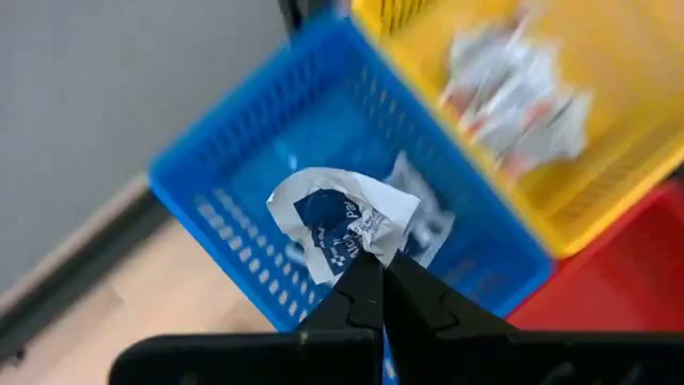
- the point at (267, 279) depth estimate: 16 centimetres
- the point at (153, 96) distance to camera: 20 centimetres
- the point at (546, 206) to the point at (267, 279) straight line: 15 centimetres
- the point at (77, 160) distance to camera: 20 centimetres
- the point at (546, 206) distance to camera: 18 centimetres
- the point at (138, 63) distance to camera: 20 centimetres
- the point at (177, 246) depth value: 20 centimetres
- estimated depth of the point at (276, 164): 20 centimetres
